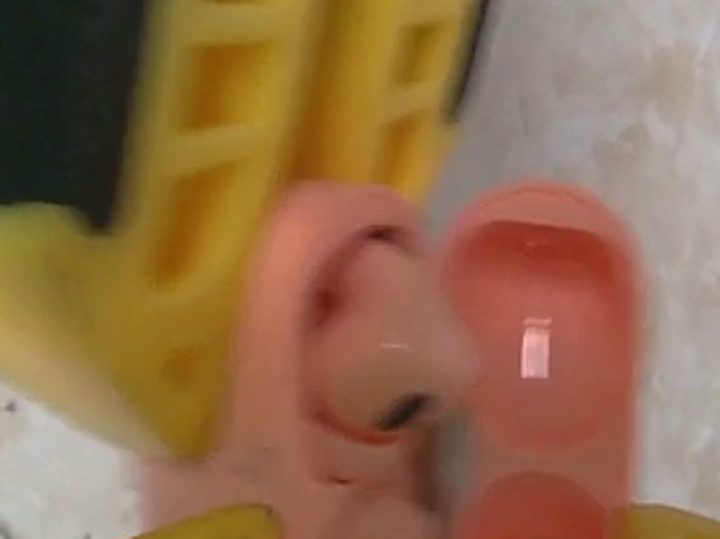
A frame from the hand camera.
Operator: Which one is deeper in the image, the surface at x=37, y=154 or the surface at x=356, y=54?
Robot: The surface at x=356, y=54.
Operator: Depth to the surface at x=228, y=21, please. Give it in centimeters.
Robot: Approximately 7.5 cm.
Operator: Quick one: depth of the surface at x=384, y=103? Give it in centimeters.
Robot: Approximately 10.4 cm.
